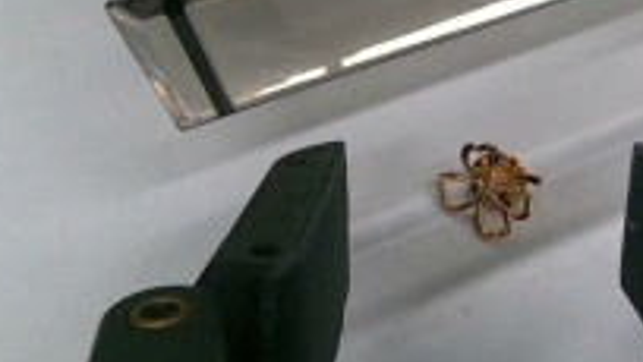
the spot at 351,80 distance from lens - 14.6 cm
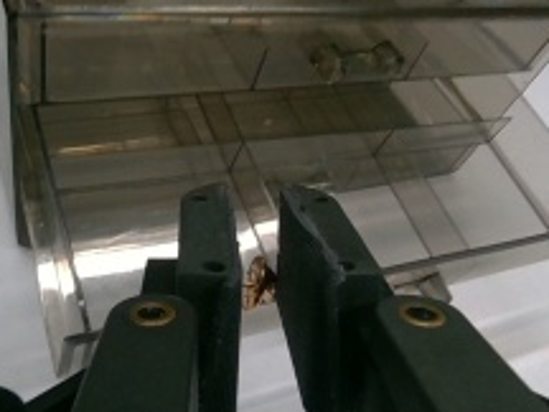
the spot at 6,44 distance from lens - 14.4 cm
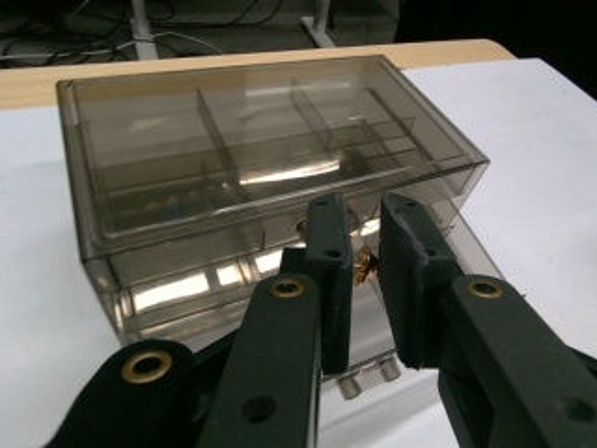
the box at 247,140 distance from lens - 27.7 cm
